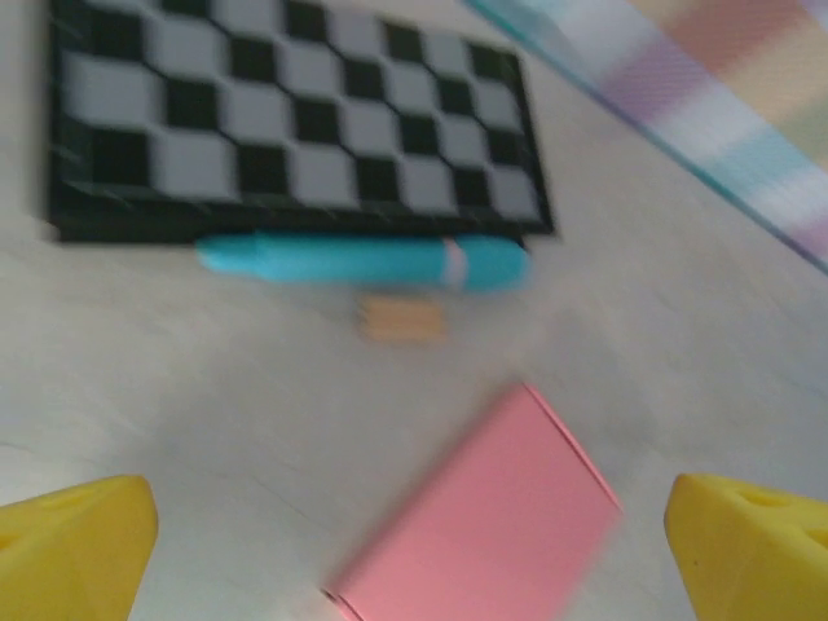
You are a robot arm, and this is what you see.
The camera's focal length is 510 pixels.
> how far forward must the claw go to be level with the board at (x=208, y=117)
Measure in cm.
26.5
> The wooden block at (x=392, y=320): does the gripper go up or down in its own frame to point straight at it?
down
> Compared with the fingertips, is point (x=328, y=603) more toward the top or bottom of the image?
bottom
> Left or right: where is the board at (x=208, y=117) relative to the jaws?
left
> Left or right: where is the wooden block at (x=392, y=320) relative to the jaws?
left
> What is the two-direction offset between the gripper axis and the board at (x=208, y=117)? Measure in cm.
left 12.2, up 4.4
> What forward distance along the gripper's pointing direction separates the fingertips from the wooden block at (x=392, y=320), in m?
0.257
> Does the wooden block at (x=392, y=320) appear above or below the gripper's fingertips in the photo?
above
